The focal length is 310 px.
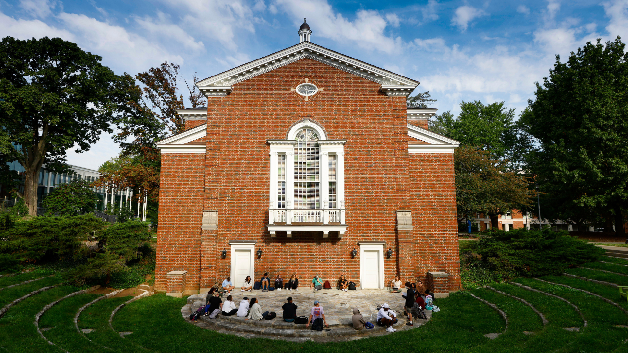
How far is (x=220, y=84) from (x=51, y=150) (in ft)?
73.7

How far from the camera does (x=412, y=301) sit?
12.6 meters

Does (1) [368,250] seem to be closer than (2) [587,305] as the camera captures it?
No

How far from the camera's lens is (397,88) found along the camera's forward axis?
1797 cm

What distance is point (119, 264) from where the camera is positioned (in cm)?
1680

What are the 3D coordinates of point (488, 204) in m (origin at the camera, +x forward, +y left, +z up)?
(31.75, -17.69, -2.80)

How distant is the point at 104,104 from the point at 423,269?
3113 centimetres

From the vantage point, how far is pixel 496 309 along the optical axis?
13117mm

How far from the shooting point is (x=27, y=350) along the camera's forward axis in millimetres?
8391

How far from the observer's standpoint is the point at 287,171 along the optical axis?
1744 centimetres

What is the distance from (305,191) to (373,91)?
705cm

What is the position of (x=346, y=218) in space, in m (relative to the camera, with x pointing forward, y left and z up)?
(17.23, -1.79, -2.31)

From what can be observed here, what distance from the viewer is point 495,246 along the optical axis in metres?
19.0

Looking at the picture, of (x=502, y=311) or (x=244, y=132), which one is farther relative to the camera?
(x=244, y=132)

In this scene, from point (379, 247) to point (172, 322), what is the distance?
34.4 feet

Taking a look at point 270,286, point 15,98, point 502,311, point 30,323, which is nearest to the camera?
point 30,323

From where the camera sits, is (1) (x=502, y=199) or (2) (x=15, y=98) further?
(1) (x=502, y=199)

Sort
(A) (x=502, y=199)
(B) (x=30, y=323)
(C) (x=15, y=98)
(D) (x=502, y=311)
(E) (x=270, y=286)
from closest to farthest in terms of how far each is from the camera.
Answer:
1. (B) (x=30, y=323)
2. (D) (x=502, y=311)
3. (E) (x=270, y=286)
4. (C) (x=15, y=98)
5. (A) (x=502, y=199)

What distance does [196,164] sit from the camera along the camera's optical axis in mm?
18000

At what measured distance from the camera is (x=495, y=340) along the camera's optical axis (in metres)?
9.80

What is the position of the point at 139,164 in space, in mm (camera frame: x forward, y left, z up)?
(29469, 16390, 1154)

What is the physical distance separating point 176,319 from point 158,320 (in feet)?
2.14

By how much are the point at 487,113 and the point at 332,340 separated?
44.1 meters
